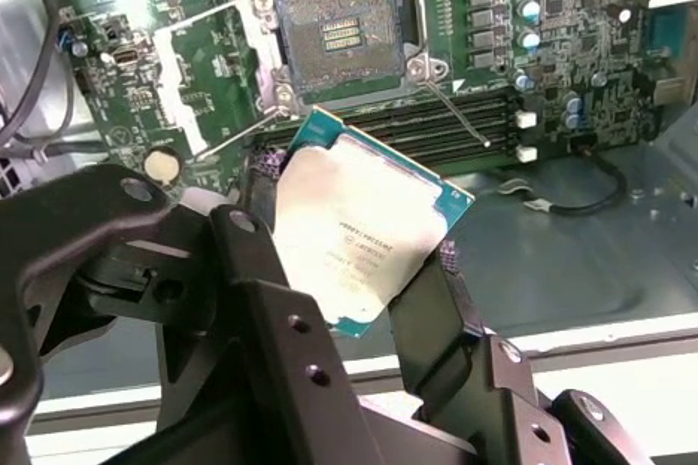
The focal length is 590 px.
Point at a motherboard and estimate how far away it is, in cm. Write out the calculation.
Pixel: (470, 38)
Opposite edges: (69, 52), (651, 52)
Apparent span = 651 - 69 = 582 px
True span ≈ 30.0 cm
Distance = focal length * true span / apparent span = 590 * 30.0 / 582 = 30.4 cm
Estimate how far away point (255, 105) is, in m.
0.32
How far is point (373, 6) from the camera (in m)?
0.29
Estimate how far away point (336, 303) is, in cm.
15.4
